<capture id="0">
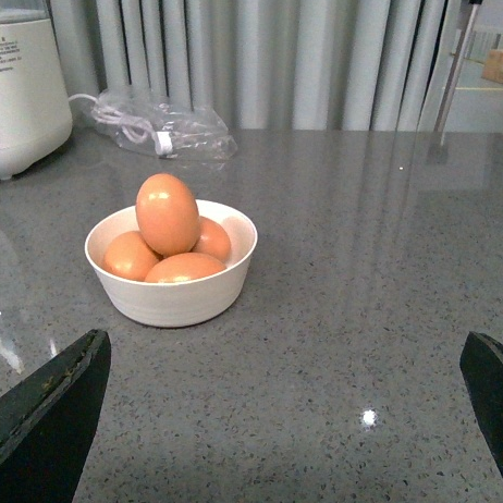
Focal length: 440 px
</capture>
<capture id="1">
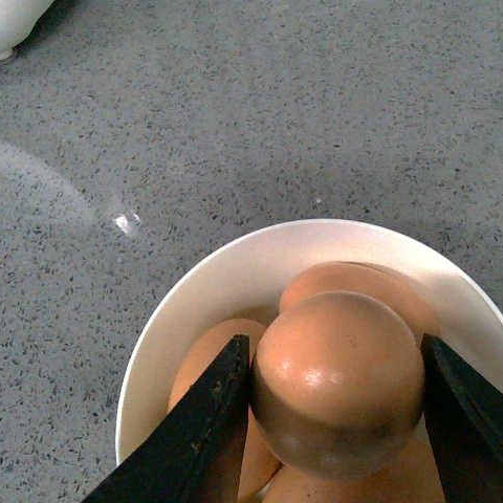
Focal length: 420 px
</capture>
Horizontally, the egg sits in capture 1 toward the right.
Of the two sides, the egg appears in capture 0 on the left.
